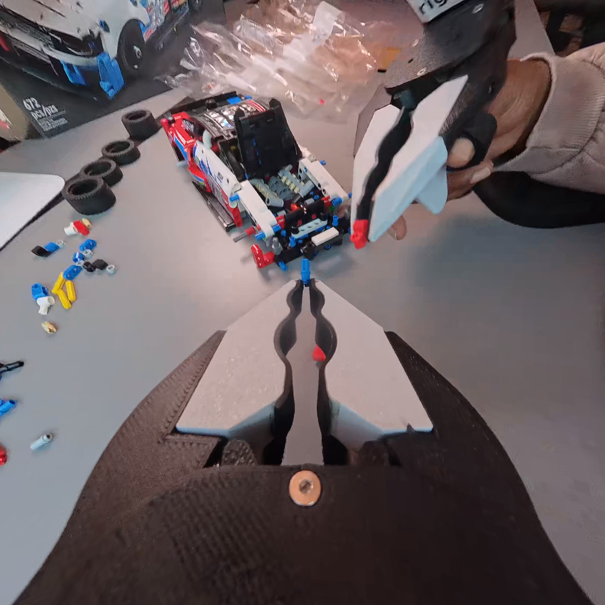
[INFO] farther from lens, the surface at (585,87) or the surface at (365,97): The surface at (365,97)
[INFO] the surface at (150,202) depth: 31.1 cm
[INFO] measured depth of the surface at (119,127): 42.1 cm
